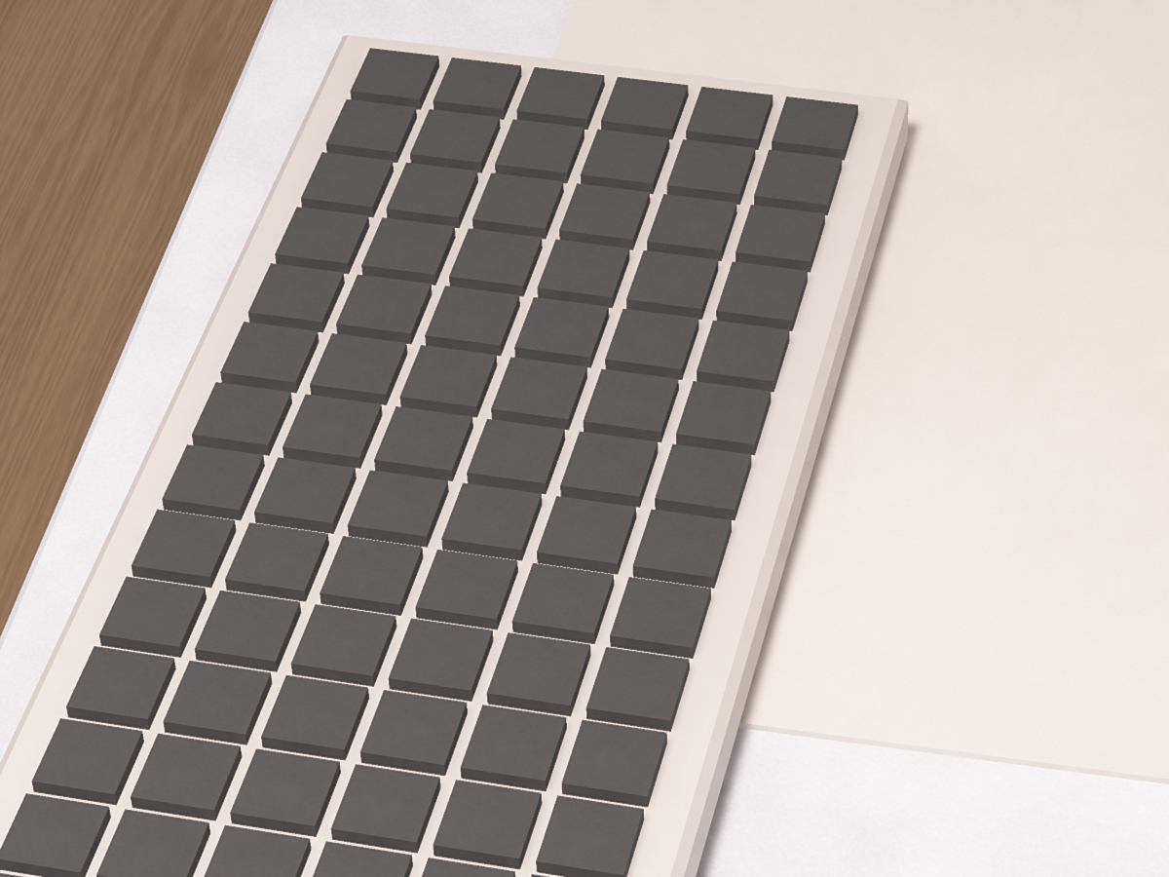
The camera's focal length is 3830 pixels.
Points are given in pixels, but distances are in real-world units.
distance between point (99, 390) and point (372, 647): 47 in
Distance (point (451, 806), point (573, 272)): 6 in
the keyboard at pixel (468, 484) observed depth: 30 in
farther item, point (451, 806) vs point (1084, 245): point (1084, 245)
